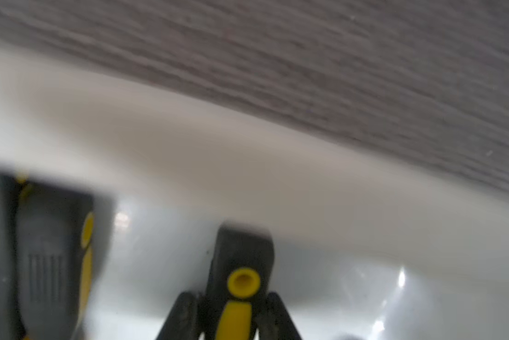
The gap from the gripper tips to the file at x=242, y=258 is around 2.5 centimeters.
